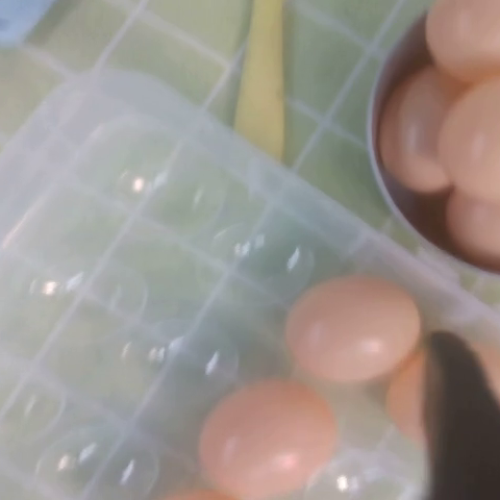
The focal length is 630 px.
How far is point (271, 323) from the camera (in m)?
0.27
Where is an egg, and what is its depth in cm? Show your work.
Location: (353, 327)
Edges: (285, 328), (419, 328)
Apparent size = 419 - 285 = 134 px
Physical size ≈ 5.1 cm
Depth = focal length * physical size / apparent size = 630 * 5.1 / 134 = 24.0 cm
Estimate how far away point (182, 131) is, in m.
0.27
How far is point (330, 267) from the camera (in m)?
0.27
